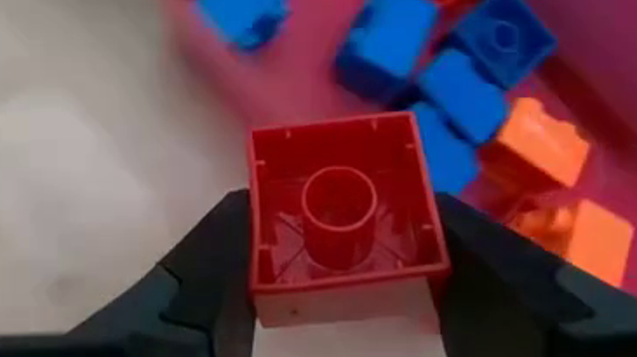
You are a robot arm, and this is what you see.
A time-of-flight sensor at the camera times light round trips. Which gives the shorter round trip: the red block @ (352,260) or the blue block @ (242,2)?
The red block.
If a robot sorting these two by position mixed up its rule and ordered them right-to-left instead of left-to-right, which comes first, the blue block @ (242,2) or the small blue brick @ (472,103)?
The small blue brick.
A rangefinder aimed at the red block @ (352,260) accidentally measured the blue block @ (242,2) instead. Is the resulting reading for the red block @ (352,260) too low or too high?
Too high.
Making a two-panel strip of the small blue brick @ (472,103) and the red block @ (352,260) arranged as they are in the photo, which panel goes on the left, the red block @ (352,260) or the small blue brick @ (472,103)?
The red block.
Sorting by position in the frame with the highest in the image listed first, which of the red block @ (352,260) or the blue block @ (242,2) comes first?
The blue block.
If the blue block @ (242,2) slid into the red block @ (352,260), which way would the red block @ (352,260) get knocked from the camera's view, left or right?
Right.
